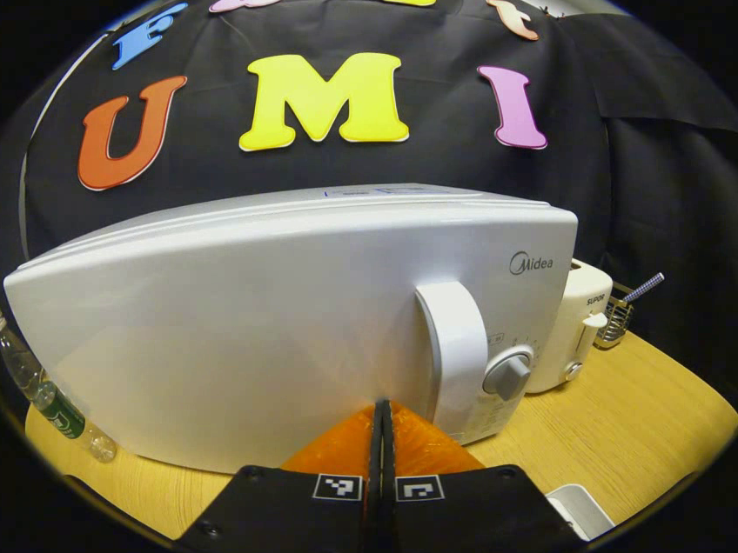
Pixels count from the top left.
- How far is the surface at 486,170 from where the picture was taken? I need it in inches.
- Depth: 21.5 in.
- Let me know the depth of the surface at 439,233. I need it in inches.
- It's about 4.0 in away.
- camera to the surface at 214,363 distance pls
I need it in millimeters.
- It's roughly 99 mm from the lens.
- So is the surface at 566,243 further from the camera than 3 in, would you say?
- yes
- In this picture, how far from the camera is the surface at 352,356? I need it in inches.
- Its depth is about 4.5 in.
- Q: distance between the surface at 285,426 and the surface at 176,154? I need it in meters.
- Somewhere around 0.565 m.
